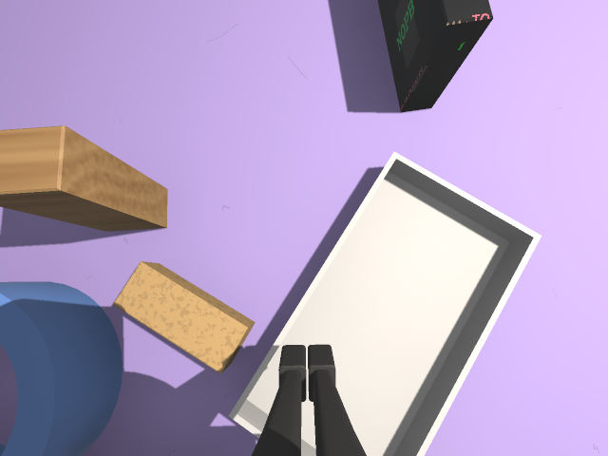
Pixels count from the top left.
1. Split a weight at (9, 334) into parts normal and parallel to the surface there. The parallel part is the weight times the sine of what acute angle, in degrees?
0
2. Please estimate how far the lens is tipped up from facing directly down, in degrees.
9
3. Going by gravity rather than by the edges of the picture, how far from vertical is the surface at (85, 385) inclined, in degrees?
0
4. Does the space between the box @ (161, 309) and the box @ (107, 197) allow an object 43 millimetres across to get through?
No.
